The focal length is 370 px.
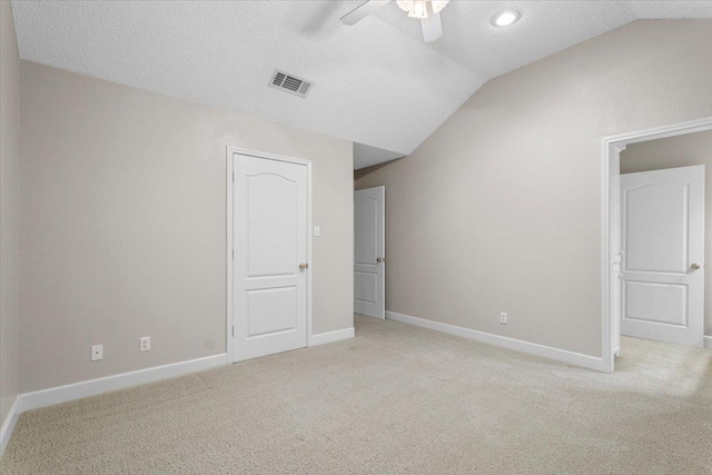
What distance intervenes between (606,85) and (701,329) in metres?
2.84

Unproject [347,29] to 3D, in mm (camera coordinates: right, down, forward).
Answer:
(-69, -1711, 3008)

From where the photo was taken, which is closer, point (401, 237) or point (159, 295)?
point (159, 295)

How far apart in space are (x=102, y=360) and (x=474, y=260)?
3.72 m

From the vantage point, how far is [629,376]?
123 inches

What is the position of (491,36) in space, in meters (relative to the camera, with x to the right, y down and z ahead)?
(1.21, -1.80, 3.26)

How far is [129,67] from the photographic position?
2.82m

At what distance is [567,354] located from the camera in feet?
11.4

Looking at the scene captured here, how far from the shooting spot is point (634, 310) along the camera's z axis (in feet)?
14.5

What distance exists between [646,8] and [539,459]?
3.37 m

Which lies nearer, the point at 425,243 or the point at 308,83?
the point at 308,83

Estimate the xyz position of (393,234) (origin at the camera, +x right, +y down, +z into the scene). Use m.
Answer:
(0.55, -0.05, 5.36)

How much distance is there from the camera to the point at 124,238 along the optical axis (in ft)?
9.58

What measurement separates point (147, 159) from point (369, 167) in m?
3.39

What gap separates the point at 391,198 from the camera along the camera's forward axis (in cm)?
539

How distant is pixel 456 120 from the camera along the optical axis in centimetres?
448

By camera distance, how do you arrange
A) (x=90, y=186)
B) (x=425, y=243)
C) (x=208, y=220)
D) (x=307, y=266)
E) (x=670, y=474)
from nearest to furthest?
(x=670, y=474) < (x=90, y=186) < (x=208, y=220) < (x=307, y=266) < (x=425, y=243)

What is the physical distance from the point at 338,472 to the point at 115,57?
3175 mm

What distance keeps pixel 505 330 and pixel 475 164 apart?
1.92m

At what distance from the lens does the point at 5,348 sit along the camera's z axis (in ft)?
6.72

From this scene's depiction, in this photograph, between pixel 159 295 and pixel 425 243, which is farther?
pixel 425 243

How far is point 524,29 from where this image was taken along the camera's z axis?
317 centimetres

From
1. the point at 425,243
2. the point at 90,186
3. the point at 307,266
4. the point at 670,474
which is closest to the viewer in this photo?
the point at 670,474
